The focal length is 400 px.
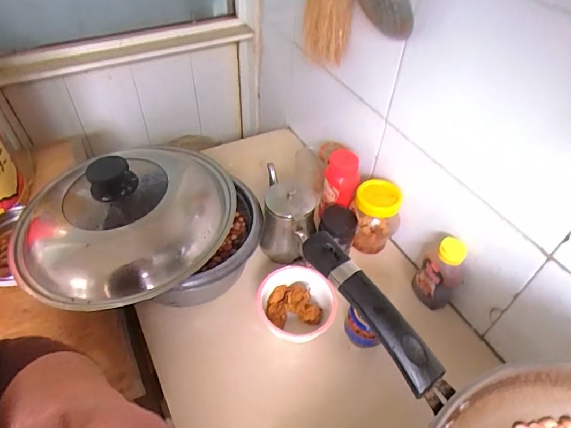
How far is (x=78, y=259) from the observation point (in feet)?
2.015

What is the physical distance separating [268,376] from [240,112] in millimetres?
772

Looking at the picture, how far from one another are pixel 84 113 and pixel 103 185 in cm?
68.3

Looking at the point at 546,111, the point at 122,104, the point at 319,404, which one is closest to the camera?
the point at 319,404

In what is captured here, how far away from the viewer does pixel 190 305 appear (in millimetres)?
674

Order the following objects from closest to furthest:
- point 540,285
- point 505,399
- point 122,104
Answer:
point 505,399 → point 540,285 → point 122,104

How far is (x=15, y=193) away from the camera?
2.515 ft

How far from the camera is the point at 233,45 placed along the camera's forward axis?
1.012 metres

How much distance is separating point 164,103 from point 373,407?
3.075 ft

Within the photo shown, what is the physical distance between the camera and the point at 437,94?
27.29 inches

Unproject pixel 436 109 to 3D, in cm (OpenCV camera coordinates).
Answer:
(26.7, -18.5, 71.2)

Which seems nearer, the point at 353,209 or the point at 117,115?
the point at 353,209

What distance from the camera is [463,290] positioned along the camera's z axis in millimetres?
674

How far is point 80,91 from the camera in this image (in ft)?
3.514

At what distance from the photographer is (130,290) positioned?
0.558m

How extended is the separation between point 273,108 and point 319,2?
507 millimetres

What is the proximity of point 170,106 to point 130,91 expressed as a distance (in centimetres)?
12.0

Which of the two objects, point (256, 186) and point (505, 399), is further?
point (256, 186)

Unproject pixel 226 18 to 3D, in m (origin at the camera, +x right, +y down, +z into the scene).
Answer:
(-0.145, -0.484, 0.997)

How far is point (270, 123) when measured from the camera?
1.155 m

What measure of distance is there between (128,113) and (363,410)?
980mm

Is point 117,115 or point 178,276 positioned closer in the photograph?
point 178,276

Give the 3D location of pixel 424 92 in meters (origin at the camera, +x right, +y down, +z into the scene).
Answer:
(0.233, -0.204, 0.675)
